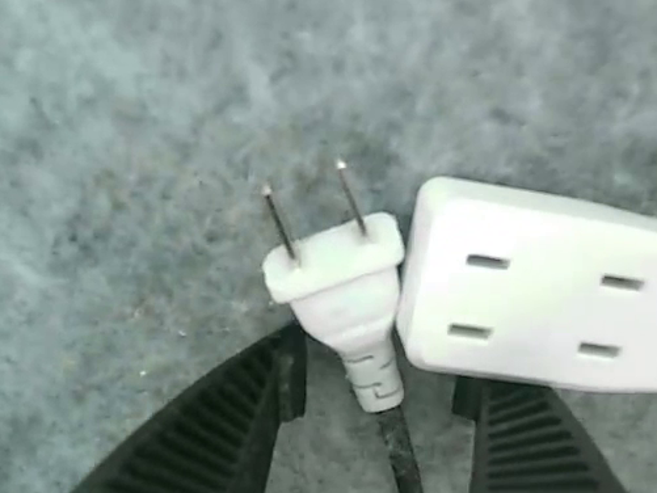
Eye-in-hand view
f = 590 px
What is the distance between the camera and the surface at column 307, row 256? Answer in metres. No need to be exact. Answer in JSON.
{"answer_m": 0.10}
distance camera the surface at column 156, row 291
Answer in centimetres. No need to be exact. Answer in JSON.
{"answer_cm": 11}
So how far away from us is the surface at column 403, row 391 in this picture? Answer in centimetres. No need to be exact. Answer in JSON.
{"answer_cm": 12}
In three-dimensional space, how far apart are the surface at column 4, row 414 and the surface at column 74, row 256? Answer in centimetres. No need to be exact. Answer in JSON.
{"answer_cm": 4}
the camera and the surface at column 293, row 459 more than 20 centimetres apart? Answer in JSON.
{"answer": false}
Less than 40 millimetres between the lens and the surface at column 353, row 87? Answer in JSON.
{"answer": false}
